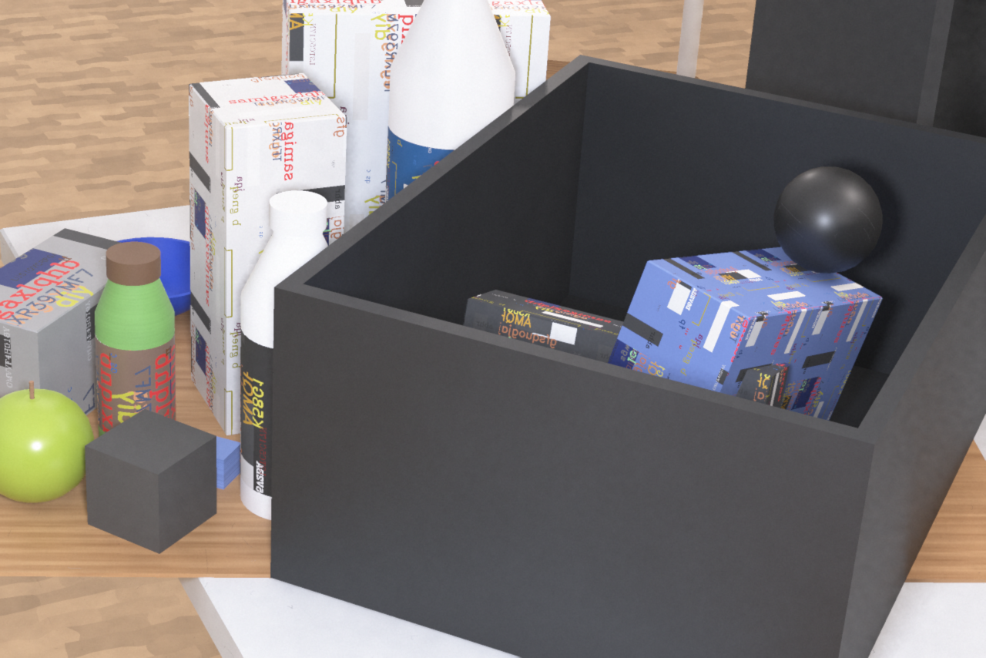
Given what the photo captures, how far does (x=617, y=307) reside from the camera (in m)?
1.361

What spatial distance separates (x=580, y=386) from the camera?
931 mm

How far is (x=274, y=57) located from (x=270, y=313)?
10.785 ft

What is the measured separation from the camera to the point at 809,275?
1159mm

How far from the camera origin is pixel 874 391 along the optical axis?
127.8 cm

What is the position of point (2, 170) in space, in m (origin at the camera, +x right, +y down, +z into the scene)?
(-0.888, -0.287, 3.653)

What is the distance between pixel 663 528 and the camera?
3.095ft

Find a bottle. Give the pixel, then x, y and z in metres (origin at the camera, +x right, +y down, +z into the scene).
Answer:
(134, 337), at (-0.199, 0.005, 1.116)

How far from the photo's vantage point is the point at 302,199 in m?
1.055

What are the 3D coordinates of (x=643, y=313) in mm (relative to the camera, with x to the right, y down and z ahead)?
(81, -8, 1082)

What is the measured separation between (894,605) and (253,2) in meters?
3.699

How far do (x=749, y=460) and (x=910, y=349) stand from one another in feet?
0.365

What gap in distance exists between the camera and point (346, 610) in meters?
1.041

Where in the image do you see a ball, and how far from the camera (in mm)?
(827, 219), 1132 mm

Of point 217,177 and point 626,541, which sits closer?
point 626,541

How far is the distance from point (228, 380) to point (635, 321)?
0.247 meters

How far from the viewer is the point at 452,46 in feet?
3.893

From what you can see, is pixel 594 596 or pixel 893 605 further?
pixel 893 605

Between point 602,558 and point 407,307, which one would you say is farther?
point 407,307
